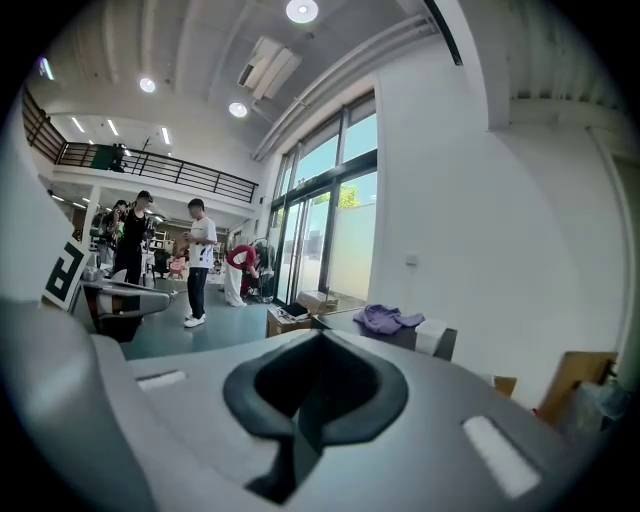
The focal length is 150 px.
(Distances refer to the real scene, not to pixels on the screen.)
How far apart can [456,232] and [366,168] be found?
5.030 ft

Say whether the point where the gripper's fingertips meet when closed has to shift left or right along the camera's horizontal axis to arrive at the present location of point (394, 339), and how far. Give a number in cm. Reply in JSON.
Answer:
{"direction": "right", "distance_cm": 29.0}

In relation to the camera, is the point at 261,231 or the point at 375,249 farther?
the point at 261,231

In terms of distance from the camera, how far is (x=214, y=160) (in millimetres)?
3901

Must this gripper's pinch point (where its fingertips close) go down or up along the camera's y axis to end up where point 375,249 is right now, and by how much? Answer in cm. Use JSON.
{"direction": "up", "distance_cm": 11.4}

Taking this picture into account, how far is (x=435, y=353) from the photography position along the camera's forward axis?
0.366 metres

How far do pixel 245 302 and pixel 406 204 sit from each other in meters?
3.527

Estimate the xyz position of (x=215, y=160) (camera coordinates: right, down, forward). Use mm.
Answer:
(-3466, -3173, 3925)

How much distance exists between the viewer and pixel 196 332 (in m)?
1.526

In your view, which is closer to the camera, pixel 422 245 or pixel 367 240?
pixel 422 245

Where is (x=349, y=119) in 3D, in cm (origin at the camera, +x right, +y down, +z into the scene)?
(60.0, -277.5, 242.0)

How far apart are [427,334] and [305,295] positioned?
1651 mm

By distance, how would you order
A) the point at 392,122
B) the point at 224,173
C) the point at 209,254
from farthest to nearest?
the point at 224,173 > the point at 209,254 > the point at 392,122

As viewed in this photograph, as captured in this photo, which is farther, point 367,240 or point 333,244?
point 333,244

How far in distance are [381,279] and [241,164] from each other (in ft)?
18.951

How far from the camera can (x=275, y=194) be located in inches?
172.93

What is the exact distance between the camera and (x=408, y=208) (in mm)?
1186

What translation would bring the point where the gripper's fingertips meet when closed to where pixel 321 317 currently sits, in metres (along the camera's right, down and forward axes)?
(0.014, 0.246, 0.596)

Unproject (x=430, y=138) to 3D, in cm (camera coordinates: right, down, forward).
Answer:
(104.9, -111.7, 102.2)

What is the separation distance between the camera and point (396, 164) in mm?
1299

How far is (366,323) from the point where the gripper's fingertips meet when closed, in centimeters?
60.5

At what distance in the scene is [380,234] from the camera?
1.358 meters

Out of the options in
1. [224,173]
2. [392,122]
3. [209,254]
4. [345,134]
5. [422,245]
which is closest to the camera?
[422,245]

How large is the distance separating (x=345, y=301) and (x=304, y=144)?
13.859ft

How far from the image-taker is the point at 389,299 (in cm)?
122.3

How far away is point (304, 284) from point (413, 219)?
208.5cm

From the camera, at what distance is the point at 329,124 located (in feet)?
9.583
